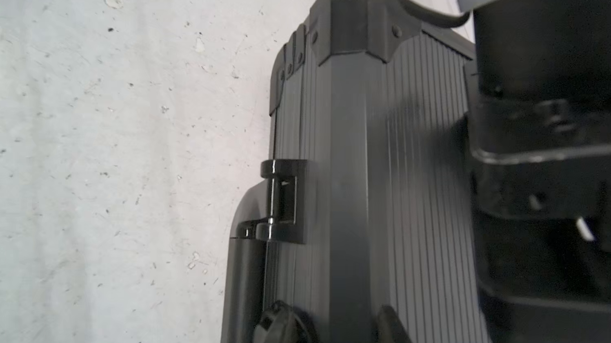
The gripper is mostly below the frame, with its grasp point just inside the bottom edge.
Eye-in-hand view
Say how the jaws should travel, in their own frame, to arrive at the black corner cap at column 356, row 22. [millimetres] Tell me briefly. -> Roughly 3 millimetres right, 88 millimetres up and 70 millimetres forward.
Align with the handle at column 247, row 284: left or right? Tell me briefly. -> My answer: left.
In the direction the gripper is pointing, how far off is the handle at column 247, row 284, in millimetres? Tell me briefly. -> That'd be 35 millimetres.
